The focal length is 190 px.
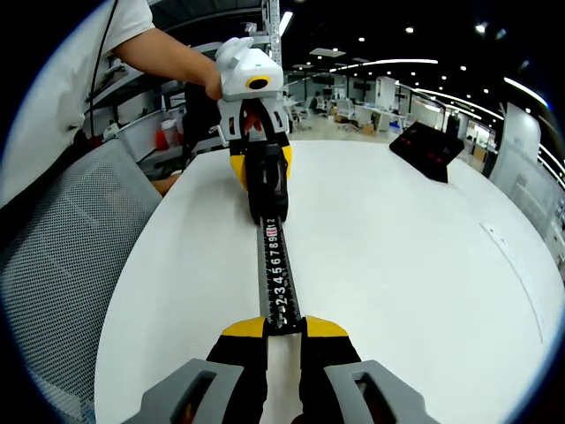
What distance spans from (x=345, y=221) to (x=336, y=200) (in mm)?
46

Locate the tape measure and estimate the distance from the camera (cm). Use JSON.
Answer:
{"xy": [266, 180], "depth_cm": 19.8}

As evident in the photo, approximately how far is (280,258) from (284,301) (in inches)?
1.71

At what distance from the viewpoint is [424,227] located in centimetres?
20.1

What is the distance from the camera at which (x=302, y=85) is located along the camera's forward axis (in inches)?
181.70

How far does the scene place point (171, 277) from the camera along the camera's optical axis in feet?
0.519

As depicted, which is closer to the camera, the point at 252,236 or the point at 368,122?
the point at 252,236

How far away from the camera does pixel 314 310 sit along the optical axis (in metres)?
0.135

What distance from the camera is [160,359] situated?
0.094 m

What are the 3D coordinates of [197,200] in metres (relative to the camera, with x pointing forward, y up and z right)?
(0.279, 0.038, -0.142)

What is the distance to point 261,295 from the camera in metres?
0.149

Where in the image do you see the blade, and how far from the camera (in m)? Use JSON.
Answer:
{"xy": [276, 269], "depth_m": 0.151}

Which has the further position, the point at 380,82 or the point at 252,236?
the point at 380,82

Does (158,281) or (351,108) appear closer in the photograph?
(158,281)

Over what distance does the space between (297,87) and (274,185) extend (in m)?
6.146

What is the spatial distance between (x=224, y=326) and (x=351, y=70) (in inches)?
259.38

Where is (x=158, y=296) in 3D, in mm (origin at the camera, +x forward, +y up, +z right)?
(140, -69, -121)

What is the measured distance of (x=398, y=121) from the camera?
3494 millimetres

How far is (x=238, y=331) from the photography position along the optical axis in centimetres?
8.0
